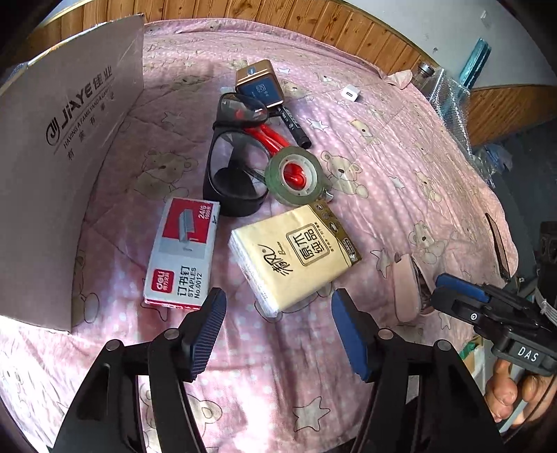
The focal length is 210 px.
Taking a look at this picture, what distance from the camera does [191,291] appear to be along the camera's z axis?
0.356 feet

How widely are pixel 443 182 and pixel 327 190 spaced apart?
29.5 centimetres

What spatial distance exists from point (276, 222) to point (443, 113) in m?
0.992

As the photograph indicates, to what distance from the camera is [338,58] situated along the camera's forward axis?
1.657ft

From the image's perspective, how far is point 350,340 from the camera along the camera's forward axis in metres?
0.082

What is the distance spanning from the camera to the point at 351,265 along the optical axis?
13.6cm

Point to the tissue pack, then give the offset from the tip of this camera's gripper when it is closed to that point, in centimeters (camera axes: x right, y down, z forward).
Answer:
(296, 251), offset (1.1, -2.6, -0.4)

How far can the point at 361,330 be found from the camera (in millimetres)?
77

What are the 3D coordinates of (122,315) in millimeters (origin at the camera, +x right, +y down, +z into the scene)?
(-93, 47, 96)

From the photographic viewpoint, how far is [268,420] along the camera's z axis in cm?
9.4

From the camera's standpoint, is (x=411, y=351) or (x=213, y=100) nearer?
(x=411, y=351)

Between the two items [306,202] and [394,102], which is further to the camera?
[394,102]

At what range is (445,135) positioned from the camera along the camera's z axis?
1.655 feet

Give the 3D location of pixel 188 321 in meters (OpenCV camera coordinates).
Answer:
(-0.038, 0.036, 0.080)

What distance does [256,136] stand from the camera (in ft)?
0.591

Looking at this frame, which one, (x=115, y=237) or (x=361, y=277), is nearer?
(x=115, y=237)

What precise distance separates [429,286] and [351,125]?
0.244 meters
